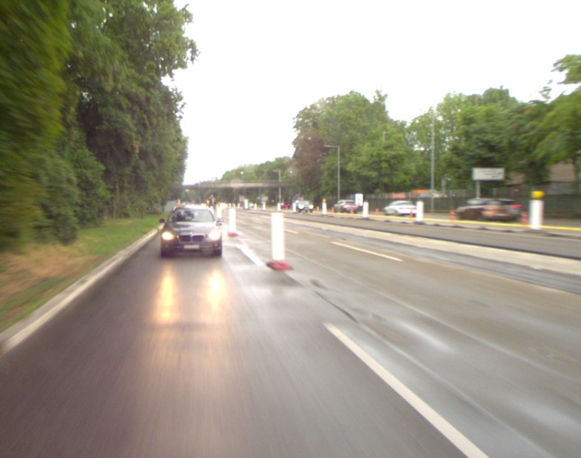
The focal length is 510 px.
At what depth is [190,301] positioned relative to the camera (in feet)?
27.2

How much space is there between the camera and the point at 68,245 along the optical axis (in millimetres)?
13542

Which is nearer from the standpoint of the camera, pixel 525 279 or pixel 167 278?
pixel 525 279

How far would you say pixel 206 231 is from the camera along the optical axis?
1398cm

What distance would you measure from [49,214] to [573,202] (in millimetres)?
37267

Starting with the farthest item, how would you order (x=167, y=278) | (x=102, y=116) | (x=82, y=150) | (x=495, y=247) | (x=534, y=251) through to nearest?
(x=102, y=116), (x=82, y=150), (x=495, y=247), (x=534, y=251), (x=167, y=278)

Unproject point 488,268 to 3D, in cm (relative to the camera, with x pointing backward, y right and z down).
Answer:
(-1018, 346, 70)

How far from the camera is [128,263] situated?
1312cm

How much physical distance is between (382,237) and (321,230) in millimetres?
3393

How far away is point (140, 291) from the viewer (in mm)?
9256

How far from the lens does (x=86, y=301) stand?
8.14 meters

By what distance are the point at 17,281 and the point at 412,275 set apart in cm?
695

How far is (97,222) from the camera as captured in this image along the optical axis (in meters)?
24.2

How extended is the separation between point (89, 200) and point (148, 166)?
1821cm

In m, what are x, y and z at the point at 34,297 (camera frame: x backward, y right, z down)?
(-7.18, -3.96, 1.06)

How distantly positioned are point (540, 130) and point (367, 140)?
35.7 metres

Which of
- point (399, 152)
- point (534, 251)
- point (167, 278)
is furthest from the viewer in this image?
point (399, 152)

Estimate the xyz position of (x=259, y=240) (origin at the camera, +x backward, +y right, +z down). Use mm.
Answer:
(-15619, -1126, 336)

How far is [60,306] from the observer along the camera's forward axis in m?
7.16

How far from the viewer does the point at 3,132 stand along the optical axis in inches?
299

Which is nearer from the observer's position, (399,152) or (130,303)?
(130,303)

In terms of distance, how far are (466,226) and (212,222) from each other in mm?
9761

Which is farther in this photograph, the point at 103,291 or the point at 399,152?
the point at 399,152
